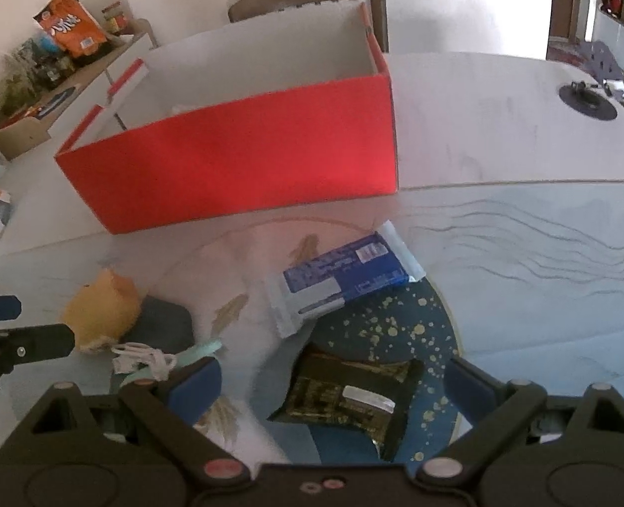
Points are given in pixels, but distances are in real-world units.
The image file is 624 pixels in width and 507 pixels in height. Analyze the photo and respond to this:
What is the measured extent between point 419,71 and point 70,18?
93.3 centimetres

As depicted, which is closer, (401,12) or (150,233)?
(150,233)

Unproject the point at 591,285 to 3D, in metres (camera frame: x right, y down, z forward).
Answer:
(0.184, 0.019, 0.195)

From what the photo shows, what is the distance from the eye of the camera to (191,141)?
0.236 m

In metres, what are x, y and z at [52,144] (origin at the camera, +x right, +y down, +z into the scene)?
(-0.487, -0.211, 0.551)

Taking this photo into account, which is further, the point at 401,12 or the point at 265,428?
the point at 401,12

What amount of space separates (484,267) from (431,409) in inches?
3.92

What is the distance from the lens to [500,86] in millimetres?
353

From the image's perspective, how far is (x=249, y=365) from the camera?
0.711 feet

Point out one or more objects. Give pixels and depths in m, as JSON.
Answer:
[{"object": "dark snack packet", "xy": [348, 400], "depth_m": 0.164}]

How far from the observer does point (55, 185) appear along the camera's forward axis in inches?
17.17

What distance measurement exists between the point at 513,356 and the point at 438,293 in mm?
61

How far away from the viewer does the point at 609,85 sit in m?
0.264

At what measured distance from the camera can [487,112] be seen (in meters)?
0.324

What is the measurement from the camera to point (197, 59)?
1.207ft

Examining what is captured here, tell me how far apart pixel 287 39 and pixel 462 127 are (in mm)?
205

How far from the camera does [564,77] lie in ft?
1.172
